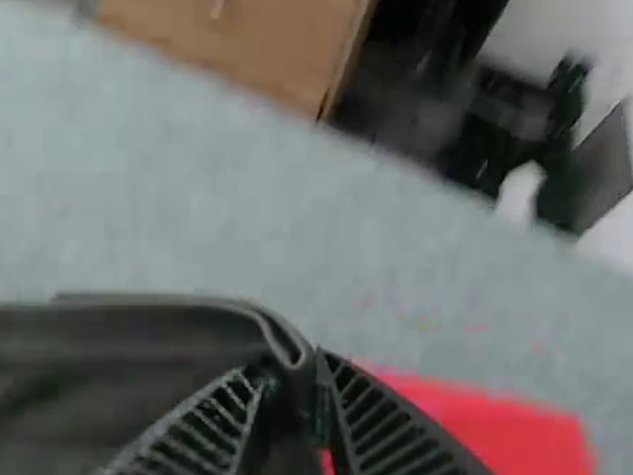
Query: I want to know how far the spot at (464, 86) is from the spot at (24, 60). Give it in inches.
Result: 46.7
Query: Assess if the spot at (24, 60) is at a larger distance from the camera than the spot at (464, 86).
Result: No.
Query: From this vantage point, how far off is the spot at (444, 457)? Give it in inches.
Result: 3.7
Query: depth from camera for the spot at (253, 198)
Give it in inches.
Result: 19.0
Query: Can you tell me which is farther away, the spot at (529, 297) or the spot at (34, 248)?
Result: spot at (529, 297)
Query: In three-dimensional space, how far apart are the spot at (140, 65) and the spot at (253, 198)? Give it in inches.
Result: 5.9
